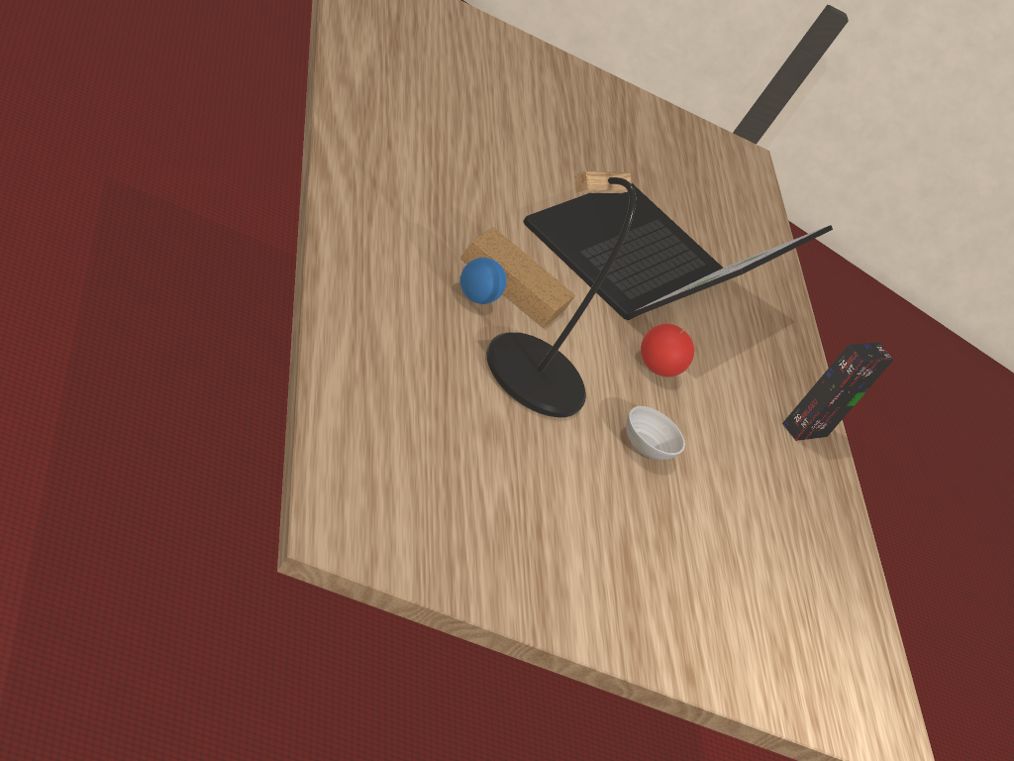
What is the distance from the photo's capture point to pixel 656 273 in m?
3.199

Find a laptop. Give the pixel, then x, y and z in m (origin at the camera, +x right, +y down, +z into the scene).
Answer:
(645, 255), at (0.221, -0.201, 3.225)

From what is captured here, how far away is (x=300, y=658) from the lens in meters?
3.431

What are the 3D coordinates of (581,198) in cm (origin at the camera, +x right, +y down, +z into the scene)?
(12.1, -29.4, 325.4)

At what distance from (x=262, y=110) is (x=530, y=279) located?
188.8cm

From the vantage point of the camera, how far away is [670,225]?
3.350 meters

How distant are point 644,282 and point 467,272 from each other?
41.3 centimetres

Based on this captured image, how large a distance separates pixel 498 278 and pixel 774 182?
1.035m

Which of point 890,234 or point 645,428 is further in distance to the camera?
point 890,234

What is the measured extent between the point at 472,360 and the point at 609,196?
2.098ft

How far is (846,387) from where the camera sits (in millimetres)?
3023

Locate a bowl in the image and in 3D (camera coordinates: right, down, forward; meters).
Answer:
[654, 434], at (0.209, 0.077, 2.863)

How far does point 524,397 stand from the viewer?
108.12 inches

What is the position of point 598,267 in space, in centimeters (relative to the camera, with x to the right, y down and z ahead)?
(14.2, -17.6, 312.0)

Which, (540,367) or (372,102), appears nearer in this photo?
(540,367)

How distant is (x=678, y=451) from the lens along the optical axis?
2.826 meters

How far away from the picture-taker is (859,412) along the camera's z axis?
5110mm

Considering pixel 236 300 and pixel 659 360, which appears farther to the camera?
pixel 236 300

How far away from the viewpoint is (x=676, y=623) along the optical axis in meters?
2.580
